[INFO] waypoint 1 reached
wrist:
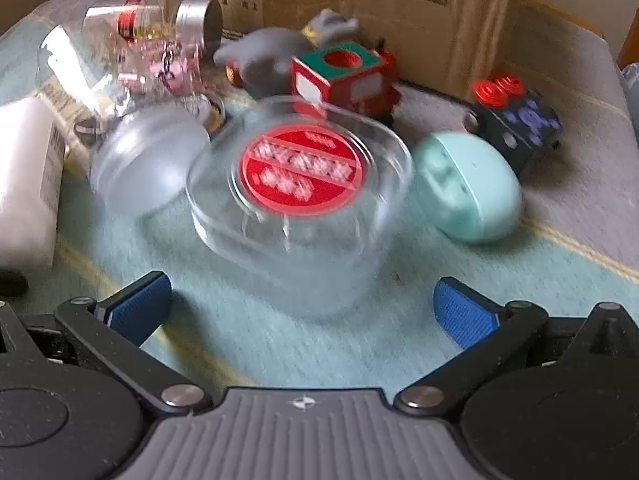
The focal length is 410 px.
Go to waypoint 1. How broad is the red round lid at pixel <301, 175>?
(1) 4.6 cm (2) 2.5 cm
1
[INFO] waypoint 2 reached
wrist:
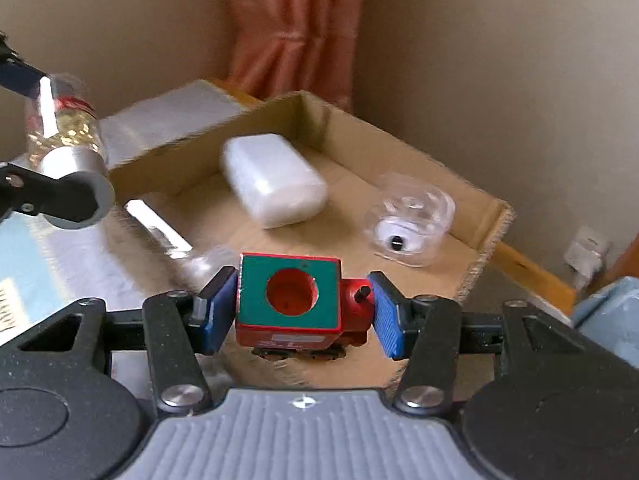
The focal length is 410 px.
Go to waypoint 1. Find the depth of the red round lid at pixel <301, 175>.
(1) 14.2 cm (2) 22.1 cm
1
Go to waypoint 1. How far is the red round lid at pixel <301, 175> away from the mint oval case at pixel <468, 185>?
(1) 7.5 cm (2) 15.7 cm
1
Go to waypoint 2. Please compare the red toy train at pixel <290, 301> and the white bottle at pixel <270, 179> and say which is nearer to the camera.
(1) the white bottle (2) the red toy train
2
